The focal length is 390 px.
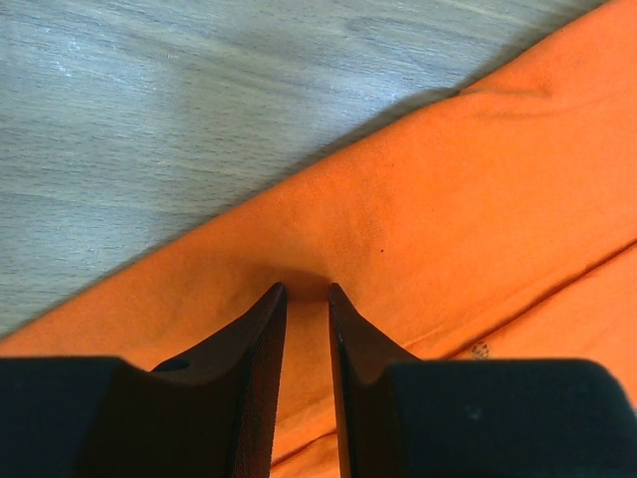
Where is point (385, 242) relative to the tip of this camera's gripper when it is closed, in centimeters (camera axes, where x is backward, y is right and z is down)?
(-0.2, 3.1, -1.9)

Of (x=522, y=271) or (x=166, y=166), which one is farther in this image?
(x=522, y=271)

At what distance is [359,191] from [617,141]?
11.4cm

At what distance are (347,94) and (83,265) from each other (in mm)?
108

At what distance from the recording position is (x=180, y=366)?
0.238 ft

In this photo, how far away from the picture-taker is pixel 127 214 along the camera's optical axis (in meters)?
0.131

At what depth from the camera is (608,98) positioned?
0.502 feet

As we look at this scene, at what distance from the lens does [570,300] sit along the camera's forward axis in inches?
7.19

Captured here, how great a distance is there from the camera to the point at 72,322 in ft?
0.444

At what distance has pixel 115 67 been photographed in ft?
0.379

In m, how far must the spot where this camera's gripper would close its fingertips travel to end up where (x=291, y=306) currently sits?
0.009

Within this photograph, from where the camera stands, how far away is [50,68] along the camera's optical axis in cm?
11.2

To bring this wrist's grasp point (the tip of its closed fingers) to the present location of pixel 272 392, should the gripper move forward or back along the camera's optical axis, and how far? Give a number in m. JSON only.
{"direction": "back", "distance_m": 0.039}

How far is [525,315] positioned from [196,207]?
15.3 centimetres

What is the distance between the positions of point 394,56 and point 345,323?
0.092 m

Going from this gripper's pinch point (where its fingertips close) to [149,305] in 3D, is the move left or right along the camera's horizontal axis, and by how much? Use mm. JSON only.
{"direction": "left", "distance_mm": 55}

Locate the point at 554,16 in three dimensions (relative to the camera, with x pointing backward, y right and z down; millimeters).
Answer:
(-140, 85, -82)

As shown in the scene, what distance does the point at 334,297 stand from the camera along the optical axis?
0.127 m

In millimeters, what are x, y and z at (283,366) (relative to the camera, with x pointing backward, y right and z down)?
(-161, -16, 51)

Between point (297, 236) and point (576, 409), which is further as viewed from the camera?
point (297, 236)

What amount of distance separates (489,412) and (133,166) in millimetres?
127

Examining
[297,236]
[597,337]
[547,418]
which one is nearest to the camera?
[547,418]

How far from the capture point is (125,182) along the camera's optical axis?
0.417 ft

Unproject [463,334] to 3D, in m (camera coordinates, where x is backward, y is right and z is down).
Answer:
(-0.177, 0.065, 0.041)

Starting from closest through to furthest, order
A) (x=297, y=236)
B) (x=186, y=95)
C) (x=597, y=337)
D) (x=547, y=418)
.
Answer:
(x=547, y=418) < (x=186, y=95) < (x=297, y=236) < (x=597, y=337)

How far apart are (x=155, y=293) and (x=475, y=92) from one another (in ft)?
0.444

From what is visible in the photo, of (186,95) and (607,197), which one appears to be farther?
(607,197)
